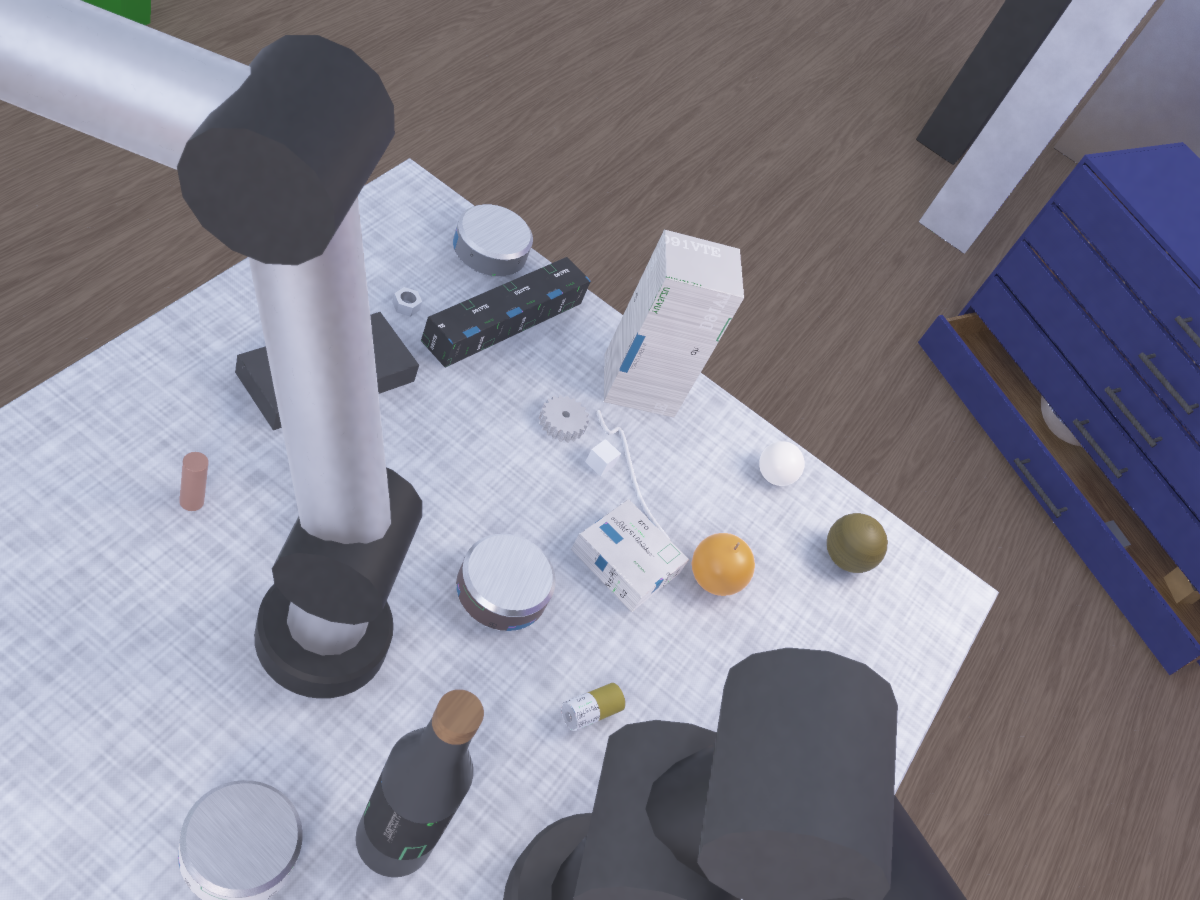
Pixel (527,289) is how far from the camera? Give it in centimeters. 128.0cm
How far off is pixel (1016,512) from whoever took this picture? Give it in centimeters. 241.8cm
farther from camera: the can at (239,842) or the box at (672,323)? the box
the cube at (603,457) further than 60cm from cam yes
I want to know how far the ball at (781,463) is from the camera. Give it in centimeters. 124.3cm
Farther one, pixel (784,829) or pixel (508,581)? pixel (508,581)
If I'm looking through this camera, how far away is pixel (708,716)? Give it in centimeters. 108.3cm
